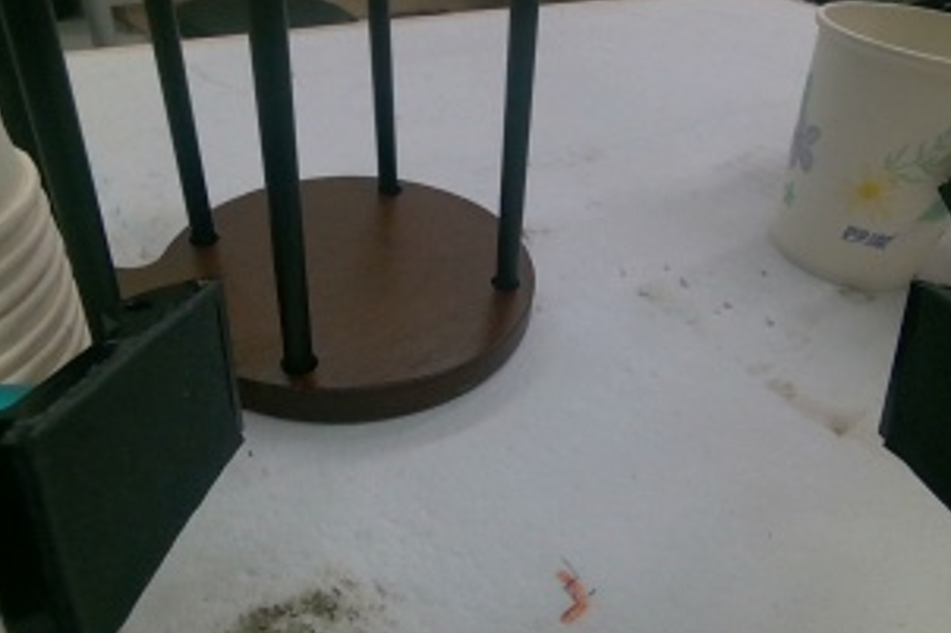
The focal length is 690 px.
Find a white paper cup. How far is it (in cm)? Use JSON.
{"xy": [902, 155], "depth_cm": 20.7}
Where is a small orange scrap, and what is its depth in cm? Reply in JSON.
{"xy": [574, 590], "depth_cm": 13.6}
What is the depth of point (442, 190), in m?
0.24
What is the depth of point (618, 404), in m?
0.18
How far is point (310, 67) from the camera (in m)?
0.36
